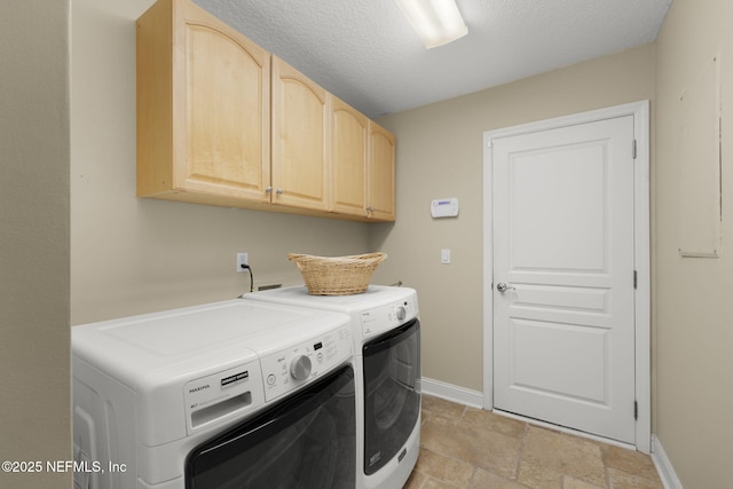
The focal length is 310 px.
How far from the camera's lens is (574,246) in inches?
79.6

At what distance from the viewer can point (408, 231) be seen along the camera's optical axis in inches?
106

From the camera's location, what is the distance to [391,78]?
220cm

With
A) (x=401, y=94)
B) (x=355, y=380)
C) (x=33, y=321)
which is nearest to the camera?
(x=33, y=321)

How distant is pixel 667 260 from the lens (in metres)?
1.64

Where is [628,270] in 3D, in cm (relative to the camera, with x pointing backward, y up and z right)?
(-188, -16, 158)

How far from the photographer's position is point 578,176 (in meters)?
2.02

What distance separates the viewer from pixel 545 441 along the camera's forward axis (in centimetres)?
192

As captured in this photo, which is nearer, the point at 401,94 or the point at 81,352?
the point at 81,352

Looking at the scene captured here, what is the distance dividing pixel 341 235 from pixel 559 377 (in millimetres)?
1835

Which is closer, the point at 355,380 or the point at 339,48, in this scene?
the point at 355,380

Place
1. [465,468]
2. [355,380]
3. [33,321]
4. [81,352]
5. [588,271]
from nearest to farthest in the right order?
[33,321], [81,352], [355,380], [465,468], [588,271]

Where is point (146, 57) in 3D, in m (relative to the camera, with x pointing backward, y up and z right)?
(-1.32, 0.79, -0.93)

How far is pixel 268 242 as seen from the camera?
198 centimetres

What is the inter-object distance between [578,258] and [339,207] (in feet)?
5.17

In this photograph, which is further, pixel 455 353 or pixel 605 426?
pixel 455 353

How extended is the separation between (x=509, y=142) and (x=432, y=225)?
81cm

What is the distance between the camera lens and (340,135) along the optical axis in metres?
2.04

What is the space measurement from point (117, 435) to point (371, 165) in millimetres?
2048

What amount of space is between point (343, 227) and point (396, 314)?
1281 millimetres

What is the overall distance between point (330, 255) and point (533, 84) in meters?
1.90

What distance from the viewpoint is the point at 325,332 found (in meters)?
1.02

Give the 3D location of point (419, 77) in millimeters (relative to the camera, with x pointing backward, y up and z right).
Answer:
(-2182, 1167, 372)
